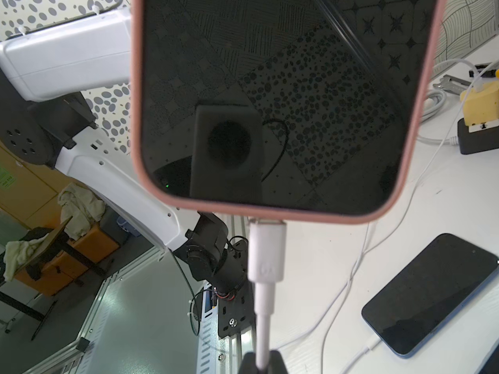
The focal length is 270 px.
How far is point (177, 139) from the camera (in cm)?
7.2
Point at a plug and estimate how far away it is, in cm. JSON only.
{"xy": [482, 107], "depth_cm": 37.1}
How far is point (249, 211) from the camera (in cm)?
7.8
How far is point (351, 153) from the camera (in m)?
0.076
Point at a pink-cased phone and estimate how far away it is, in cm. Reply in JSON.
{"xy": [217, 207], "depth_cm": 7.7}
